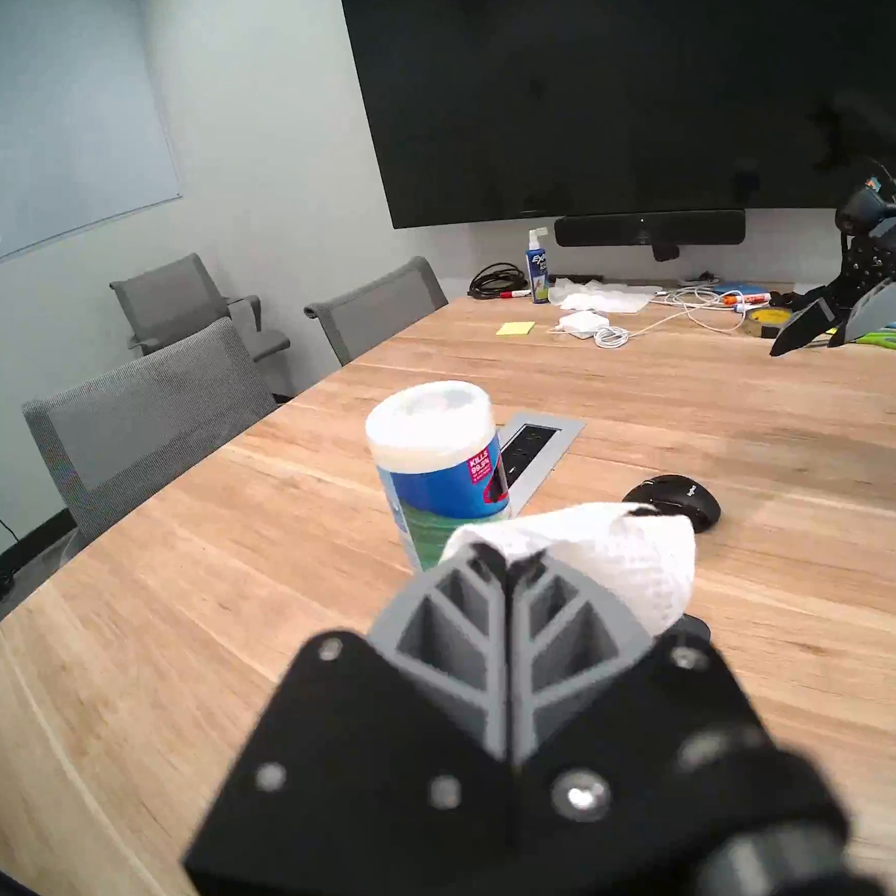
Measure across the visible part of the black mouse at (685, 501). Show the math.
Physical span ≈ 8.9 cm
Opposite edges: (642, 483), (719, 516)
Apparent span = √((719 - 642)² + (516 - 483)²) = 84 px
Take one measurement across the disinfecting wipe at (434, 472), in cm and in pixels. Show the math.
Physical span ≈ 9.8 cm
Opposite edges: (384, 489), (499, 451)
Apparent span = √((499 - 384)² + (489 - 451)²) = 121 px
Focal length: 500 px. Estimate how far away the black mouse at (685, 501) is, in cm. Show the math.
Depth = focal length × physical span / apparent span = 500 × 8.9 / 84 = 53.0 cm
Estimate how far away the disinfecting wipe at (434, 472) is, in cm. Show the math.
Depth = focal length × physical span / apparent span = 500 × 9.8 / 121 = 40.5 cm
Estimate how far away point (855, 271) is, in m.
0.420
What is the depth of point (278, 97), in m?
1.679
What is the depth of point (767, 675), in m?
0.379
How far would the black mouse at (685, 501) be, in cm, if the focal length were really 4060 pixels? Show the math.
Depth = focal length × physical span / apparent span = 4060 × 8.9 / 84 = 430.2 cm
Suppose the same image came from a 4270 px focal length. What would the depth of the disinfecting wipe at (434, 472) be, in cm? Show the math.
Depth = focal length × physical span / apparent span = 4270 × 9.8 / 121 = 345.8 cm
